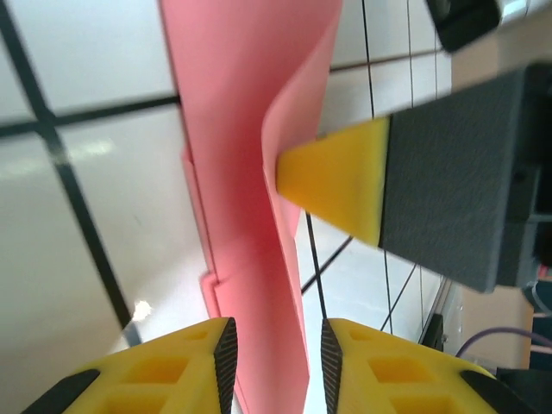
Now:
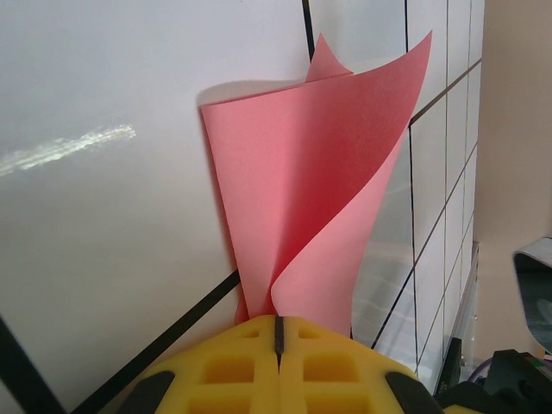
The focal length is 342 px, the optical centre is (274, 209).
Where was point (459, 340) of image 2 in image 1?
[440, 315]
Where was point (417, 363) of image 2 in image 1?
[391, 311]
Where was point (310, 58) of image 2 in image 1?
out of view
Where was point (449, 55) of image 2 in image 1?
[412, 26]
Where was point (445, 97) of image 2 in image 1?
[409, 61]
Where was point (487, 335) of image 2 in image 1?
[475, 329]
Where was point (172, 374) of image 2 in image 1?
on the gripper
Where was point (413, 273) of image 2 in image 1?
hidden
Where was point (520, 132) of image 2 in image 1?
hidden
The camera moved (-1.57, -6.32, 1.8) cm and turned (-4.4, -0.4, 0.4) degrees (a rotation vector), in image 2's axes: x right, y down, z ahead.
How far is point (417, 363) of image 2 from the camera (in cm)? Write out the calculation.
Match in image 1: (391, 311)
Lens distortion: small
With the camera's turn undone = (391, 311) rotated by (4.4, 0.4, -0.4) degrees = (392, 282)
Parallax in y = 282 - 363 = -81 px
Pixels from centre = 282 - 209 = 73 px
Depth = (focal length * move down - pixels from centre * move ahead) / parallax = (342 * (-6.32) - 73 * 1.8) / (-81) = (-2161.44 - 131.4) / (-81) = -2292.84 / (-81) = 28.3 cm
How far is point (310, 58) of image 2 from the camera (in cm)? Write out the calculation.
Match in image 1: out of view, so can't triangulate
Estimated depth: about 10.7 cm
